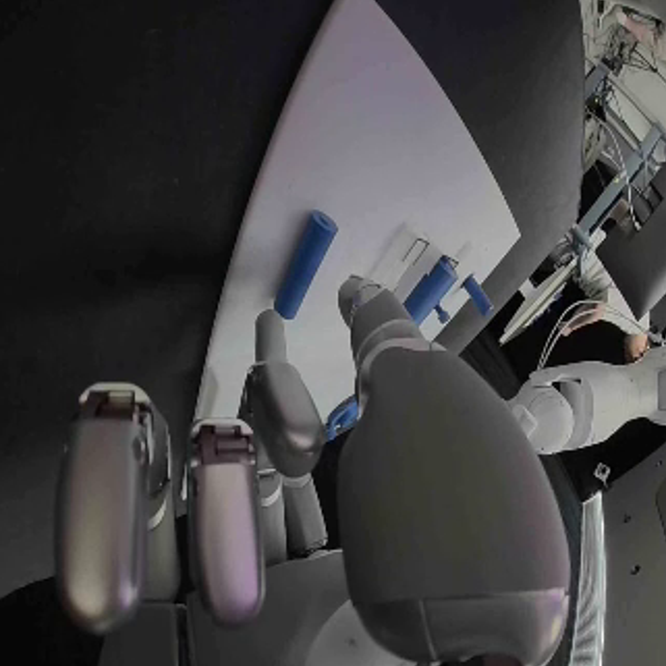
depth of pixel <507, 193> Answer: roughly 253 millimetres
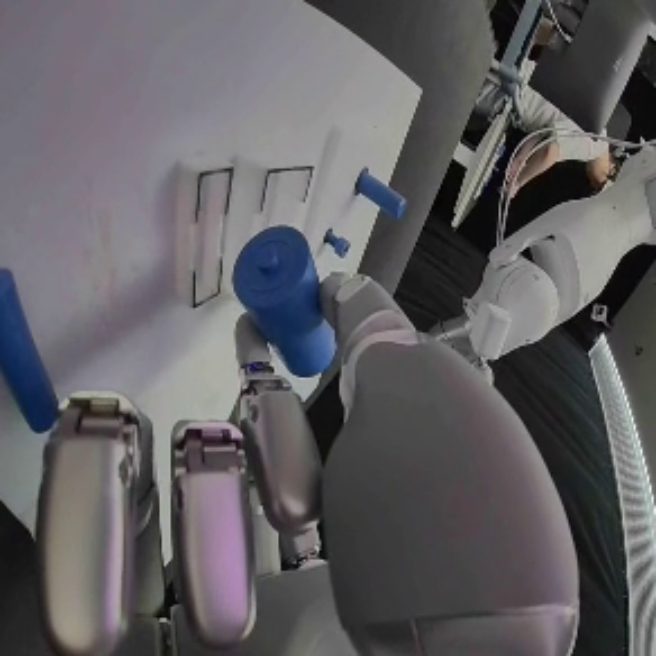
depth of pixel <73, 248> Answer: roughly 85 millimetres
